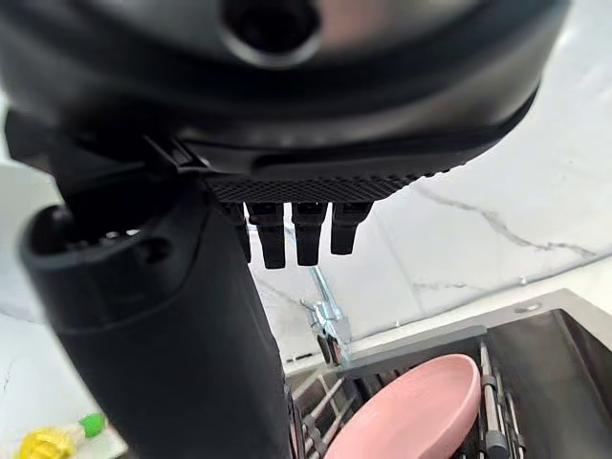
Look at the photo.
<question>Give me the depth of the spot at 563,168. Answer in centimeters. Leave out the unit.</question>
<answer>43</answer>
<question>Give me the depth of the spot at 23,395. Answer in centimeters. Leave out the unit.</question>
<answer>87</answer>
<question>Give me the depth of the spot at 355,89. Answer in centimeters. Leave out the unit.</question>
<answer>5</answer>
